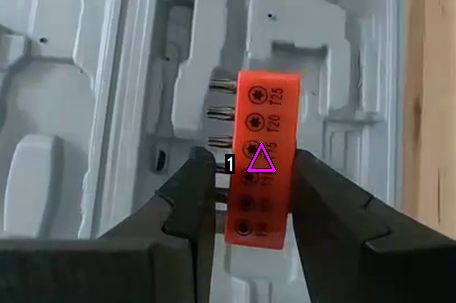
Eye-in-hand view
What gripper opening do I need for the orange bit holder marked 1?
About 1.6 centimetres
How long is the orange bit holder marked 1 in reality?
About 4.5 centimetres
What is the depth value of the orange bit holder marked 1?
About 9.4 centimetres
